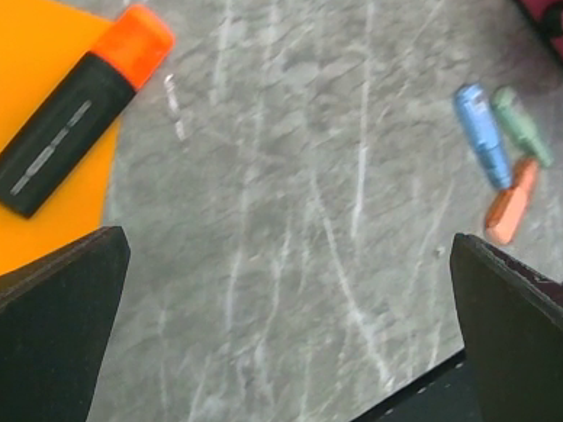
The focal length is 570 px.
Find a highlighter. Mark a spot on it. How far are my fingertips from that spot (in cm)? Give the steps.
Where the fingertips would meet: at (287, 244), depth ≈ 14.9 cm
Highlighter: at (58, 135), depth ≈ 23.2 cm
Ahead = object depth - fingertip depth = 23.2 - 14.9 = 8.3 cm
Right of the fingertips ≈ -9.7 cm
Down from the fingertips ≈ -3.4 cm
Distance = sqrt(ahead^2 + right^2 + down^2) = sqrt(8.3^2 + (-9.7)^2 + (-3.4)^2) = 13.2 cm
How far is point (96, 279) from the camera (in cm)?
12.9
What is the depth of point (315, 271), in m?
0.328
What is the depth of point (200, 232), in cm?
28.6
